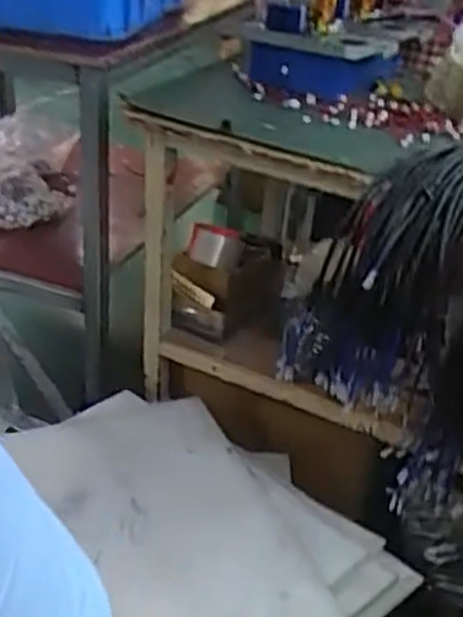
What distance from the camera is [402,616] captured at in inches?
51.17

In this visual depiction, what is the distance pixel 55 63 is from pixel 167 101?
0.23 metres

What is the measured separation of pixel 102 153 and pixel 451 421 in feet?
2.49

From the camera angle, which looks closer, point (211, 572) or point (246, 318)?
point (211, 572)

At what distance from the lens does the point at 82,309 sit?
5.109 ft

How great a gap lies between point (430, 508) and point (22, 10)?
1.08 meters

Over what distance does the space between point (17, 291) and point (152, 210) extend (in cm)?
45.5

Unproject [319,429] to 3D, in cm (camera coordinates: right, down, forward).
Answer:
(16.6, 23.0, 143.5)

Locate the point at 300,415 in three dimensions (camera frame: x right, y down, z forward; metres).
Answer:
(0.130, 0.203, 1.443)

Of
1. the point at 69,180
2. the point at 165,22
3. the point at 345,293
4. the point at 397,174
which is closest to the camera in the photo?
the point at 397,174

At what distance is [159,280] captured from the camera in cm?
145.9

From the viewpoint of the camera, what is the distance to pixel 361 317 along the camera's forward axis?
1.28 meters

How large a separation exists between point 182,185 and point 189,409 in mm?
848

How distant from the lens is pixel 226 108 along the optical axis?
140.1 cm

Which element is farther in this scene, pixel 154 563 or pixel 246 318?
pixel 246 318

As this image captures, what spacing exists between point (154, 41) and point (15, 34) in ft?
0.87

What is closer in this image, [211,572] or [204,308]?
[211,572]

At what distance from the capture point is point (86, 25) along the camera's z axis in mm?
1273

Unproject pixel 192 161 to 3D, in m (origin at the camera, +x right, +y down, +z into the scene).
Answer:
(-0.110, -0.402, 2.178)

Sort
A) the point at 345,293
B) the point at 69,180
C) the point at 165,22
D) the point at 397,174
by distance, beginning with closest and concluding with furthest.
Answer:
the point at 397,174 → the point at 345,293 → the point at 165,22 → the point at 69,180

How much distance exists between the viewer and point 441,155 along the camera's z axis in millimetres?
1156

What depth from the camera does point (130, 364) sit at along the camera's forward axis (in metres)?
1.89

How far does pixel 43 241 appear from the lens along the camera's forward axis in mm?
1704
